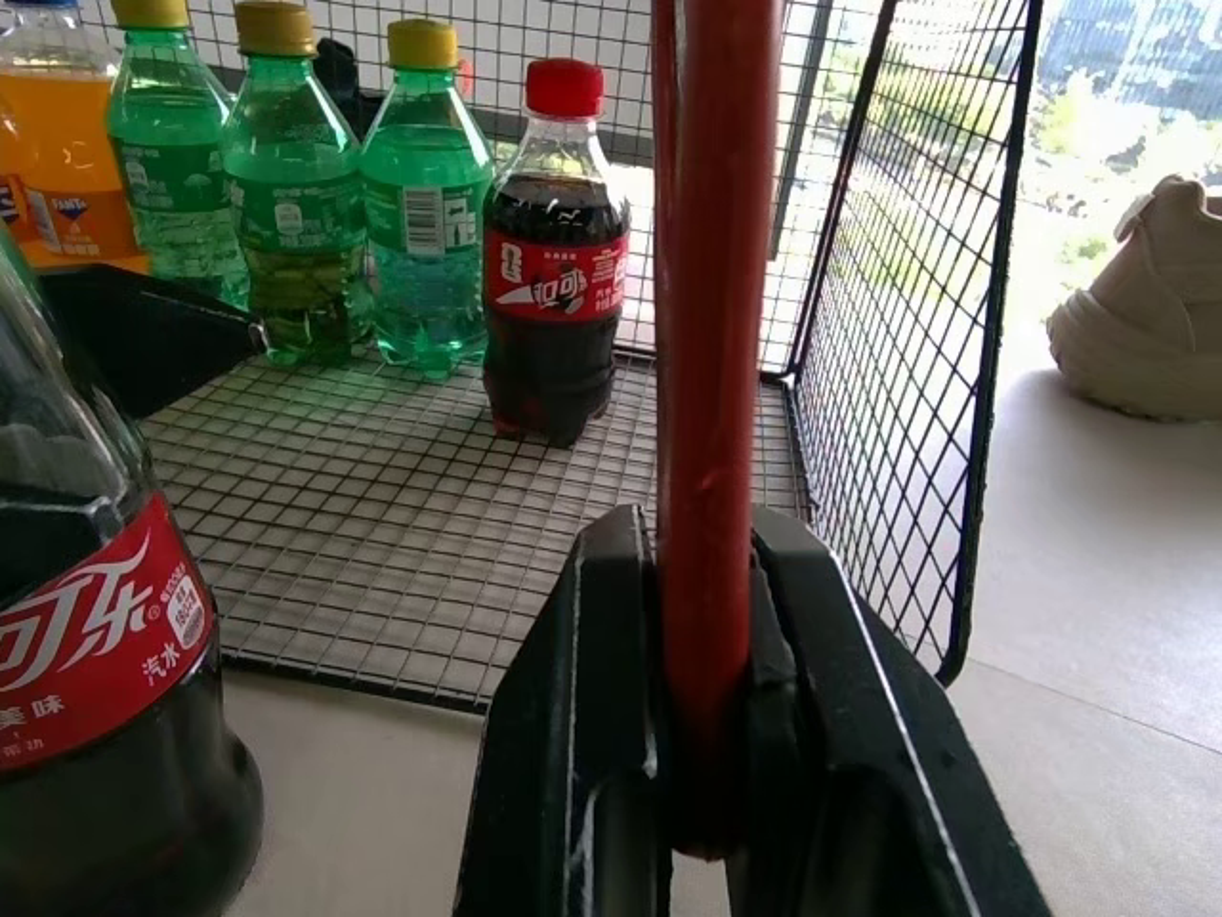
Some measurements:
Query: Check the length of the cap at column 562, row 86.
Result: Approximately 2.8 centimetres.
